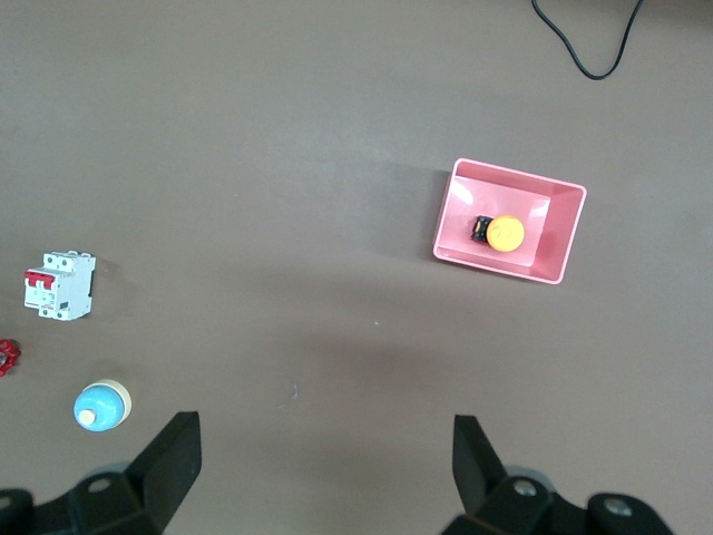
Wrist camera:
[request] What's the distance to the spot at (230, 385) from the camera position?
[reply] I'd say 22.2 inches.
[request] Tell me how far into the scene the spot at (330, 17) sits, measured from the camera.
[reply] I'd estimate 19.8 inches.
[request] In terms of depth, which comes first from the camera: the spot at (198, 454) or the spot at (372, 164)?
[reply] The spot at (198, 454) is nearer the lens.
